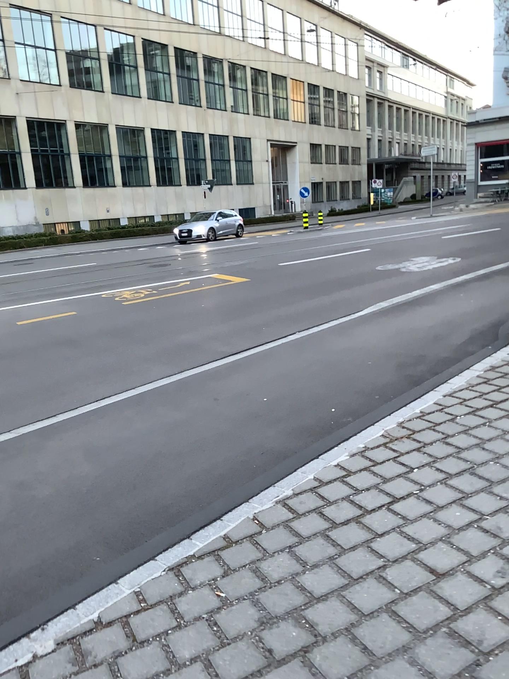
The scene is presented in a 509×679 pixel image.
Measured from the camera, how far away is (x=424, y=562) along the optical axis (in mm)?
2406

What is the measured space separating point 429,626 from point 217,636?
2.60 feet

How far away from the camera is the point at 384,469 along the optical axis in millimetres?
3305

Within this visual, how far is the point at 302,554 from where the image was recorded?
2.59 m

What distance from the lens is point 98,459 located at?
3910mm

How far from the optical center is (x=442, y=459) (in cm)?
332

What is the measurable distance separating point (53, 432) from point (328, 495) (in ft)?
8.26

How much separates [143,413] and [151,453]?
854 millimetres

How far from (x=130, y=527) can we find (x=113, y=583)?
45 centimetres

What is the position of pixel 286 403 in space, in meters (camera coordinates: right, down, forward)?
(0.27, 0.58, 4.57)

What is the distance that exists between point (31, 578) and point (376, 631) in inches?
63.0

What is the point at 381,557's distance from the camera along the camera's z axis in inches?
98.0

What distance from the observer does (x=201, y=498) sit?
3213 millimetres

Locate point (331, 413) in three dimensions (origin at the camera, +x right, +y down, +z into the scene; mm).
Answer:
(592, 620, 4270)

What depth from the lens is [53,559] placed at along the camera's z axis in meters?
2.77

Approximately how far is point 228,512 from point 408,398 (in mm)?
1974

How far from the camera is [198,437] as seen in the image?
4.08 meters

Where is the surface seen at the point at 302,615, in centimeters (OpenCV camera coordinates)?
(19, 111, 220)
